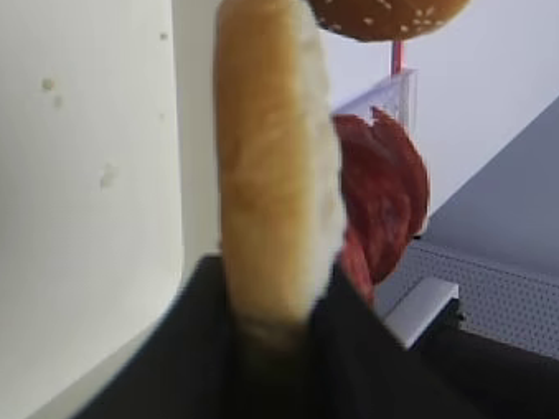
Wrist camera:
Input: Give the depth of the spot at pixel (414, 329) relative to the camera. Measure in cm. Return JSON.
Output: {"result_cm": 49.3}
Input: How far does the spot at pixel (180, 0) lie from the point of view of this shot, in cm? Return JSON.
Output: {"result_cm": 26.1}
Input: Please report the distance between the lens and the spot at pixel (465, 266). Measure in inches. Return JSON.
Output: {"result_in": 69.1}
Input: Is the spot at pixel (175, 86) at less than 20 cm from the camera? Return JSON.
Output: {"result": false}
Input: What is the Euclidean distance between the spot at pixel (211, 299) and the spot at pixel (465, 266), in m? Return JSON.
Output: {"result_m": 1.706}
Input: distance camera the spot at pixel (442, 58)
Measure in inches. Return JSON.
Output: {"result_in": 19.4}
